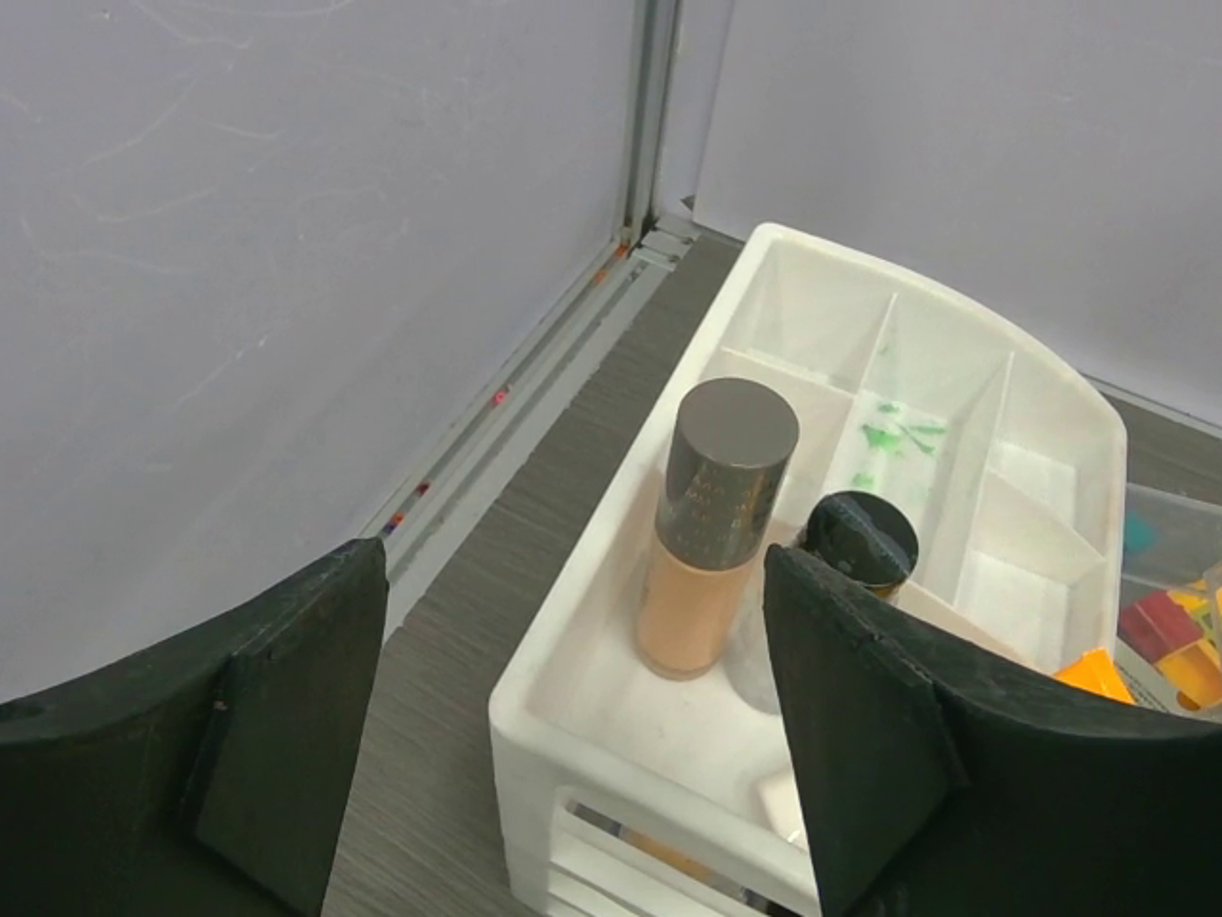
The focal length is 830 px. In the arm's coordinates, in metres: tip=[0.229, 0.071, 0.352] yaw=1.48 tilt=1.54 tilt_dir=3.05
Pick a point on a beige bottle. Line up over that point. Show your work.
Beige bottle: at (736, 438)
Going straight down, the gripper lands at: (558, 723)
Gap right in the image ≈ 0.040 m
Gap up in the image ≈ 0.049 m
Image right, in the arm's axes = (cos(yaw), sin(yaw)) = (cos(1.48), sin(1.48)) = (0.091, 0.996)
Image up, in the arm's axes = (-sin(yaw), cos(yaw)) = (-0.996, 0.091)
Move = gap right × image right + gap up × image up = 0.040 × (0.091, 0.996) + 0.049 × (-0.996, 0.091) = (-0.045, 0.044) m
New position = tip + move = (0.229, 0.071) + (-0.045, 0.044) = (0.184, 0.115) m
Distance to move = √((-0.045)² + 0.044²) = 0.063 m
Lined up before the move (within 0.02 m)? 0.063 ≥ 0.02, so no
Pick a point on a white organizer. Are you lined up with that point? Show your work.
White organizer: at (953, 421)
Going straight down, the gripper lands at: (558, 723)
Gap right in the image ≈ 0.166 m
Gap up in the image ≈ 0.152 m
Image right, in the arm's axes = (cos(yaw), sin(yaw)) = (cos(1.48), sin(1.48)) = (0.091, 0.996)
Image up, in the arm's axes = (-sin(yaw), cos(yaw)) = (-0.996, 0.091)
Move = gap right × image right + gap up × image up = 0.166 × (0.091, 0.996) + 0.152 × (-0.996, 0.091) = (-0.136, 0.179) m
New position = tip + move = (0.229, 0.071) + (-0.136, 0.179) = (0.093, 0.250) m
Distance to move = √((-0.136)² + 0.179²) = 0.225 m
Lined up (within 0.02 m)? 0.225 ≥ 0.02, so no
